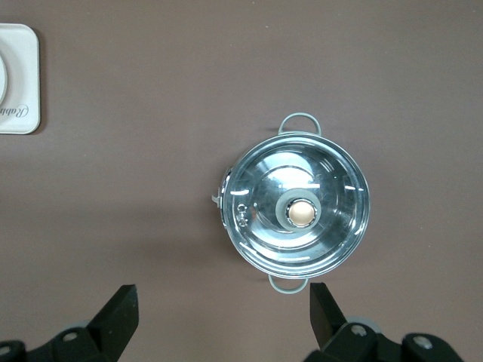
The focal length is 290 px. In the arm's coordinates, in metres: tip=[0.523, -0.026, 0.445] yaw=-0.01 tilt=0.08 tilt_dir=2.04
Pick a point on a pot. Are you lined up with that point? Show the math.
Pot: at (292, 200)
Going straight down, the gripper lands at: (242, 206)
Error right in the image ≈ 0.077 m
Error up in the image ≈ 0.019 m
Image right, in the arm's axes = (cos(yaw), sin(yaw)) = (cos(-0.01), sin(-0.01)) = (1.000, -0.010)
Image up, in the arm's axes = (-sin(yaw), cos(yaw)) = (0.010, 1.000)
Move = error right × image right + error up × image up = 0.077 × (1.000, -0.010) + 0.019 × (0.010, 1.000) = (0.077, 0.018) m
Target = tip + move = (0.523, -0.026) + (0.077, 0.018) = (0.600, -0.008) m
Distance to move = √(0.077² + 0.018²) = 0.079 m
Lined up (within 0.02 m)? 0.079 ≥ 0.02, so no
